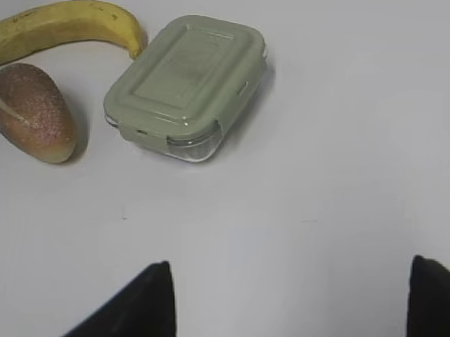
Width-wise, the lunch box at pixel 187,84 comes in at ten centimetres.
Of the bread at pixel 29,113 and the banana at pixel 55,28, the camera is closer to the bread.
